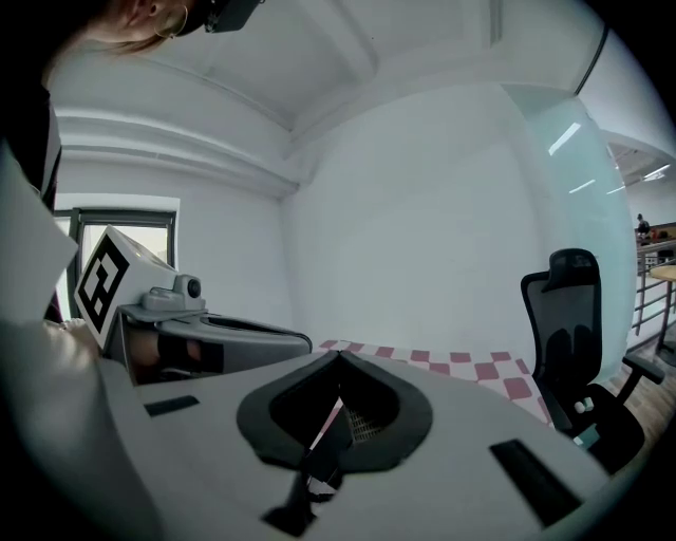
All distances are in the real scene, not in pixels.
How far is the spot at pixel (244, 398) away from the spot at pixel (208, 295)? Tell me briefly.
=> Approximately 1.405 meters.
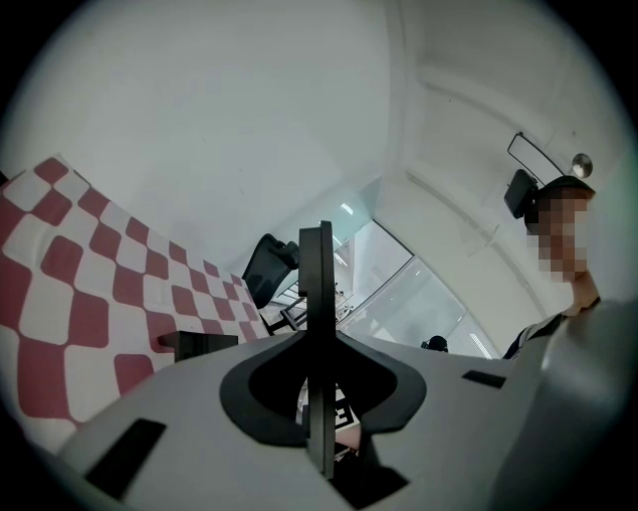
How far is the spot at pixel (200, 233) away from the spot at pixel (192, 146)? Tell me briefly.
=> Approximately 0.594 meters.
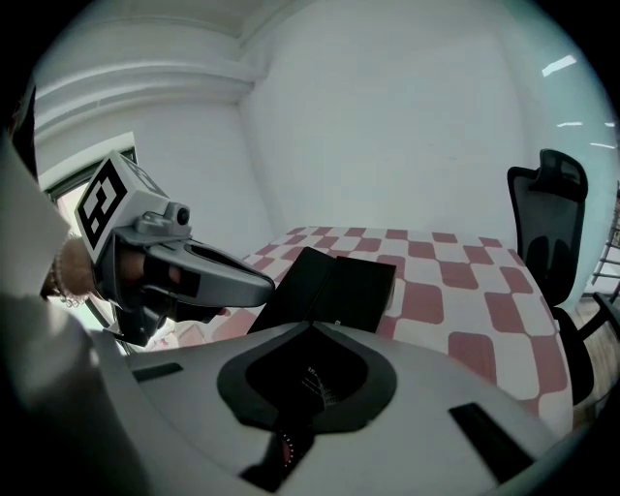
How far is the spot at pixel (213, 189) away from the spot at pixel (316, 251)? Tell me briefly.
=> Approximately 1.401 meters.
